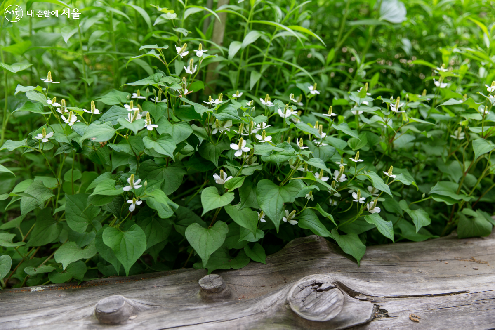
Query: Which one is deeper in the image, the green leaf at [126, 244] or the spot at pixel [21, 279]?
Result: the spot at pixel [21, 279]
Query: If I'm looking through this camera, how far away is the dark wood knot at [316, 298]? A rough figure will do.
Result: 54 cm
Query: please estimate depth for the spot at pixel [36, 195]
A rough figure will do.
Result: 60 cm
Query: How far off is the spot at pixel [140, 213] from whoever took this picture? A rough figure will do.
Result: 60 cm
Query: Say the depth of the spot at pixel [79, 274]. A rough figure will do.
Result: 60 cm
